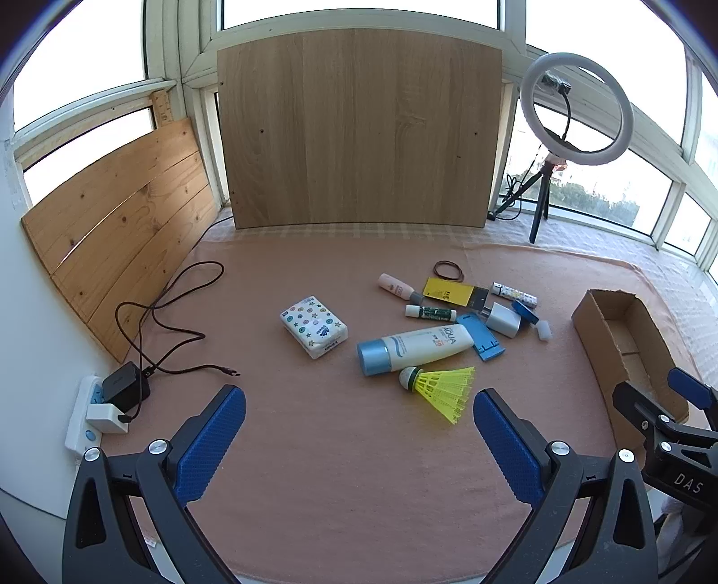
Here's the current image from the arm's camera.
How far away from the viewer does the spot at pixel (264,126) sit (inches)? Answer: 16.6 inches
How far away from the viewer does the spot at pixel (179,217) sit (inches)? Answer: 17.8 inches
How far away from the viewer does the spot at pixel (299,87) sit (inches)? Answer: 14.8 inches
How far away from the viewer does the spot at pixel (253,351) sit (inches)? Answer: 13.2 inches
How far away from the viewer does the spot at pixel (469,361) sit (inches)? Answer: 12.8 inches
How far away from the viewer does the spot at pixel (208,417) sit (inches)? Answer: 3.1 inches
